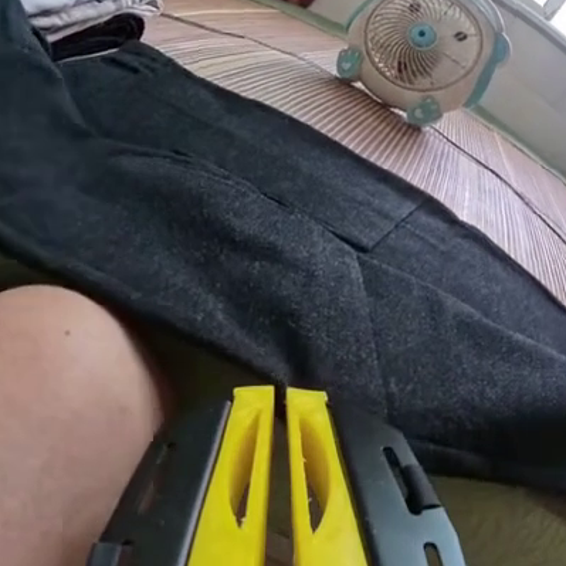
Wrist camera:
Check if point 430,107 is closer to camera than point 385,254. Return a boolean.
false
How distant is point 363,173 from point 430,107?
0.374 m
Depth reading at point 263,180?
0.390 m
